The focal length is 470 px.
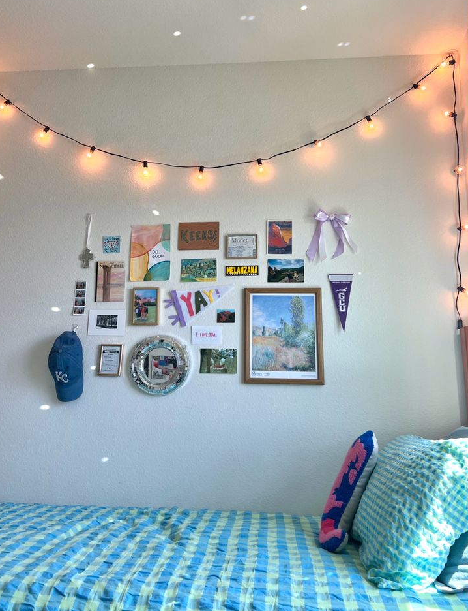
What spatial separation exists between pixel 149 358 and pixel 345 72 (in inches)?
66.1

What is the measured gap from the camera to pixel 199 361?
2.17 meters

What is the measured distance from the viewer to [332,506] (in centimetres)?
162

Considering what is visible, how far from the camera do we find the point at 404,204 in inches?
85.9

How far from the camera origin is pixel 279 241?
2.20 m

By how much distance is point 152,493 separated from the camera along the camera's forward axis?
6.95 feet

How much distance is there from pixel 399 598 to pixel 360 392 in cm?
94

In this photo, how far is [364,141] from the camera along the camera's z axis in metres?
2.25

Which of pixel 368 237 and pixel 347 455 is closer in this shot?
pixel 347 455

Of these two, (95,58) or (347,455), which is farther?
(95,58)

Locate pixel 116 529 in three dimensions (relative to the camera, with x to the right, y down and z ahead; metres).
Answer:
(-0.43, 0.81, 1.71)

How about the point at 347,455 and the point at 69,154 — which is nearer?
the point at 347,455

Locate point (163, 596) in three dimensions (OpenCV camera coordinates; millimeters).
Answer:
(-187, 777, 1261)

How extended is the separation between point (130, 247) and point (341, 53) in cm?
139

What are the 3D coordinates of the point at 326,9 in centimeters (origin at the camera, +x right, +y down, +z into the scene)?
(40, -127, 202)

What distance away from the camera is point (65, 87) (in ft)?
8.00

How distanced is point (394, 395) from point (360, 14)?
5.45ft

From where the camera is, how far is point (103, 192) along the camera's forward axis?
2.35 metres

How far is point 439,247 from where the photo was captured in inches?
84.1

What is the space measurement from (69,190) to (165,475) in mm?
1458

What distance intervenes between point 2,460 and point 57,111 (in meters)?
1.75
